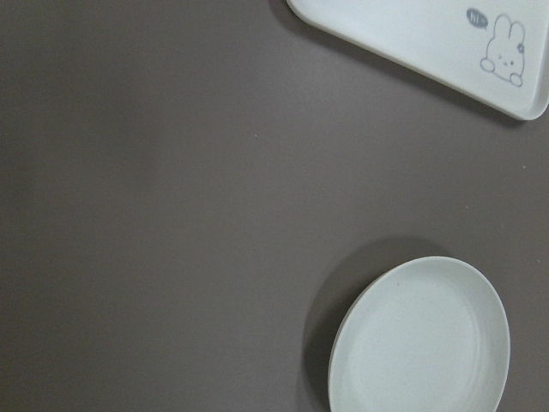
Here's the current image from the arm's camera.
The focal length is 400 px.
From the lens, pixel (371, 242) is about 352 mm away.
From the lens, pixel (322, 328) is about 336 mm away.
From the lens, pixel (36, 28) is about 257 mm away.
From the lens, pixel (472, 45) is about 383 mm away.
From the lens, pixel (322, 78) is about 331 mm away.
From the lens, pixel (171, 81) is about 288 mm away.
